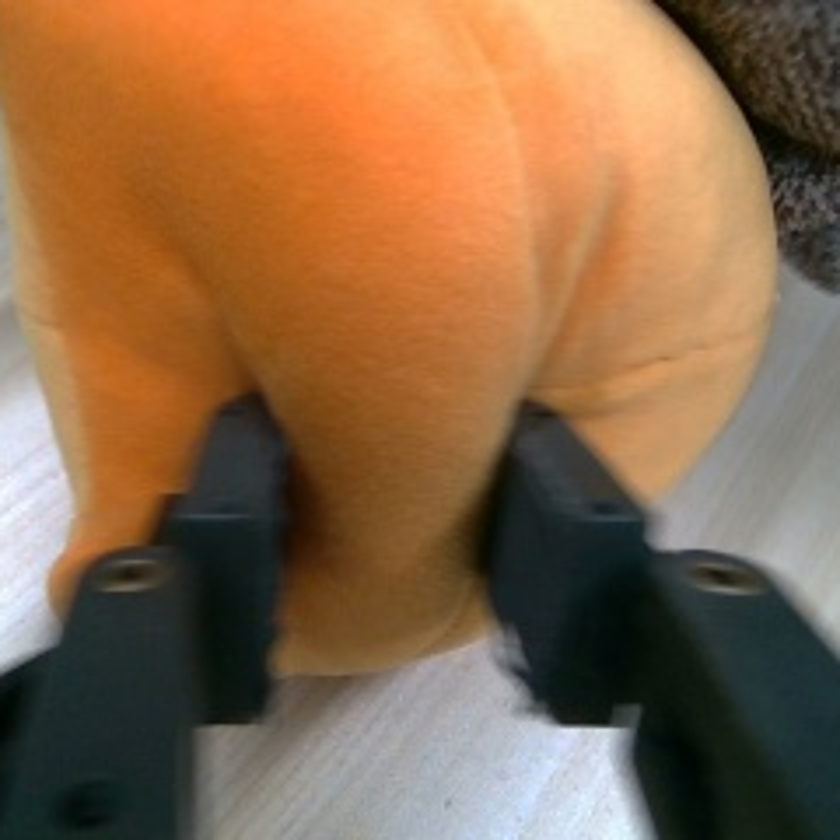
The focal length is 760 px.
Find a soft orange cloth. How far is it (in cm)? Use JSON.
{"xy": [397, 211], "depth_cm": 7.4}
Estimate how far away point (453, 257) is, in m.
0.075
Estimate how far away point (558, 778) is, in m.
0.147
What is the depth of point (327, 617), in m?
0.099
